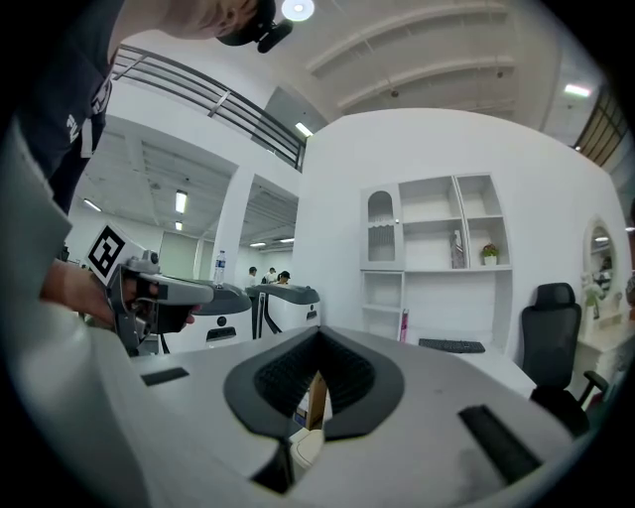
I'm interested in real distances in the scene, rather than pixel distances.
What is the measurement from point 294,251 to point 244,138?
1726 mm

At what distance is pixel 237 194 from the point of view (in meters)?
1.620

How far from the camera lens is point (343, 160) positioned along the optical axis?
6.086ft

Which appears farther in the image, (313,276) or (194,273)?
(194,273)

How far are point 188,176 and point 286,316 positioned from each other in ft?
9.436

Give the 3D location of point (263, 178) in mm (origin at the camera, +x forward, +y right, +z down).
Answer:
(1888, -736, -978)

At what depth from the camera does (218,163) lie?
1509mm

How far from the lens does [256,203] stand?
3181 millimetres

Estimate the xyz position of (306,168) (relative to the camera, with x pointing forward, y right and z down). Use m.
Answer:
(2.391, -0.182, -1.393)

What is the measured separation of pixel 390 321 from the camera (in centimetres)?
110.2

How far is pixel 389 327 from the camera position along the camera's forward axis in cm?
109.1

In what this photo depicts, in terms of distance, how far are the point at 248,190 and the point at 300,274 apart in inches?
50.24

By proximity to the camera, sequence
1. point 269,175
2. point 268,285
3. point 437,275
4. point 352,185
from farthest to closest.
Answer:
point 269,175
point 352,185
point 268,285
point 437,275

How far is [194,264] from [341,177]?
6.890 meters

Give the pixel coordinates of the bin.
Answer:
(306,449)

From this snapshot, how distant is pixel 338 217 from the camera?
1.723 m

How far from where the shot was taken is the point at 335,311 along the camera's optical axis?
1.507 meters
